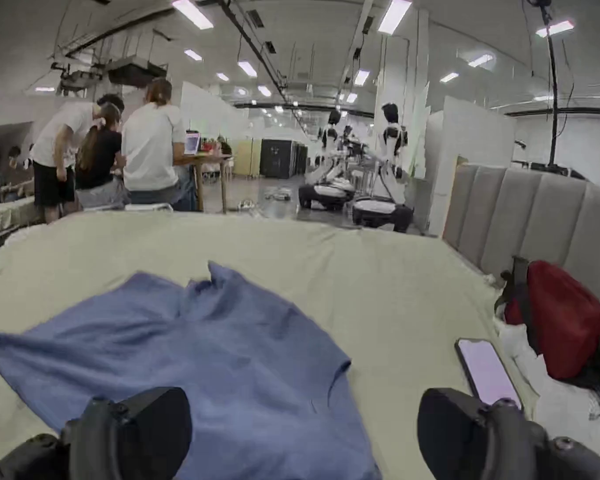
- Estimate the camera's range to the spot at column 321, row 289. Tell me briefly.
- 509 mm.
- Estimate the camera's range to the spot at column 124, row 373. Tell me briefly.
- 240 mm, roughly.
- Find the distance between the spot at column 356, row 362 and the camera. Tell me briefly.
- The camera is 315 mm from the spot at column 356, row 362.
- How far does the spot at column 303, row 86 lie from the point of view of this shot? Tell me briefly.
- Around 7152 mm.
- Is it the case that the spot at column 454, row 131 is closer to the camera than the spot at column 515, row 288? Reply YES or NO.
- NO
